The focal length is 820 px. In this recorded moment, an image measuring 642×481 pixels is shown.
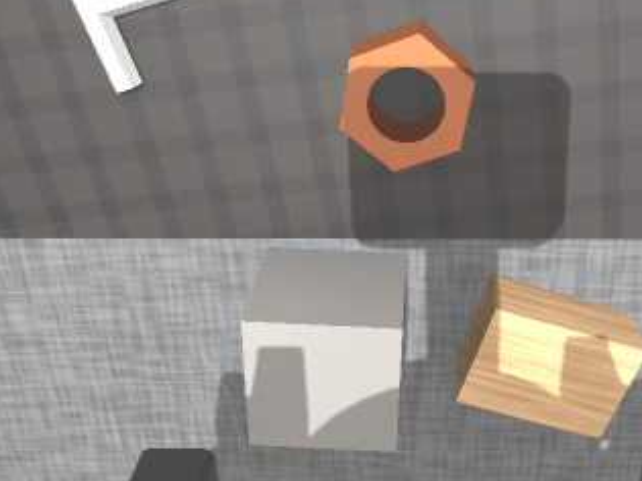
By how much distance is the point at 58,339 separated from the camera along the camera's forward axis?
278 mm

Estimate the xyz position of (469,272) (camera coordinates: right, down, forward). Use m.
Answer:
(0.046, 0.010, 0.249)

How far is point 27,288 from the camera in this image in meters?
0.270

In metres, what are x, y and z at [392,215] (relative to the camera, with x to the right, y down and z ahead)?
(0.021, -0.008, 0.244)

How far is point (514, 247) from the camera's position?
0.800 ft

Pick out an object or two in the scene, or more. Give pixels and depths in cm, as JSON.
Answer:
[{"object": "nut", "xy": [390, 131], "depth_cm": 22.0}, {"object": "block", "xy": [325, 349], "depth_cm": 21.7}]

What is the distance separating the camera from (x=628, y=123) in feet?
0.730

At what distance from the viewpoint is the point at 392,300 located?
225 mm

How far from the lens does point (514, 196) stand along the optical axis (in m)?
0.237

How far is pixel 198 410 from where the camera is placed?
0.938 feet

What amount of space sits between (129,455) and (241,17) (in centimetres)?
16.3

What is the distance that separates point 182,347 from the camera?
27.4 cm
